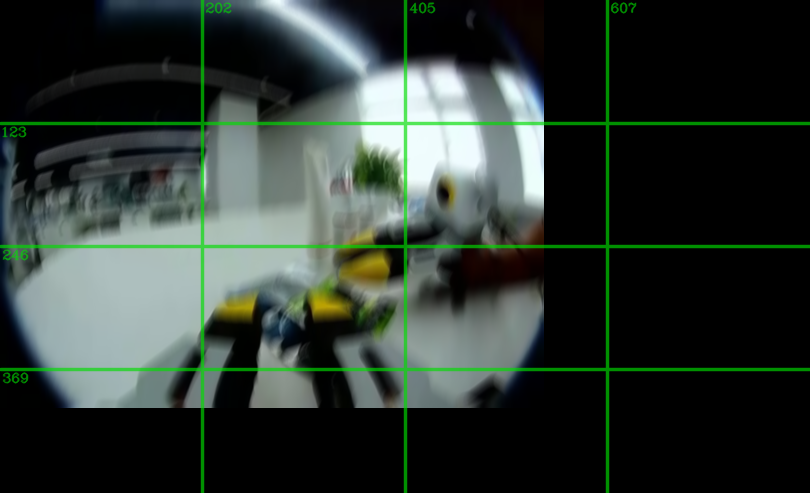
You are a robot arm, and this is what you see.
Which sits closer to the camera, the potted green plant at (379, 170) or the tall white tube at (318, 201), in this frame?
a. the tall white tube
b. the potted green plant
a. the tall white tube
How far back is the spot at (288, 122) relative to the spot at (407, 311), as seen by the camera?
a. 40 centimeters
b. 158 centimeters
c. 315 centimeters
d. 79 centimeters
c. 315 centimeters
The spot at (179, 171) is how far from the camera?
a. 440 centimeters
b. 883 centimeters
a. 440 centimeters
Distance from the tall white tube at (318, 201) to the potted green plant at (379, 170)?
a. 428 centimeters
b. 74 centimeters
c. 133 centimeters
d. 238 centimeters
b. 74 centimeters
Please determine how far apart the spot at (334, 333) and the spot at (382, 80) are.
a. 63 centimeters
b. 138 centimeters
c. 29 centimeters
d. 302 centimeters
d. 302 centimeters
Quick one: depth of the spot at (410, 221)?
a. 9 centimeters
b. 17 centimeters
b. 17 centimeters
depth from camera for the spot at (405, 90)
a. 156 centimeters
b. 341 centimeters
a. 156 centimeters
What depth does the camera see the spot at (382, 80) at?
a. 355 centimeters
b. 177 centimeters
b. 177 centimeters
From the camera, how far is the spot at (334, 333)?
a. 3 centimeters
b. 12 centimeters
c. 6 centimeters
c. 6 centimeters
